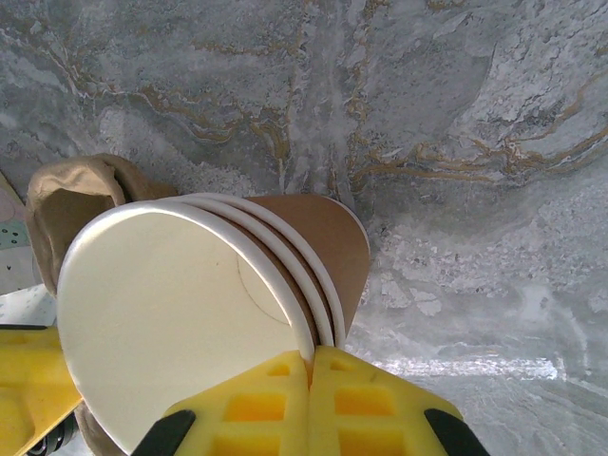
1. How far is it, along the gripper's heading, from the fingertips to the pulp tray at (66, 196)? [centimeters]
I'd say 16 cm.
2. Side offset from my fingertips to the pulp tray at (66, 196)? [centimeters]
About 16 cm to the left.
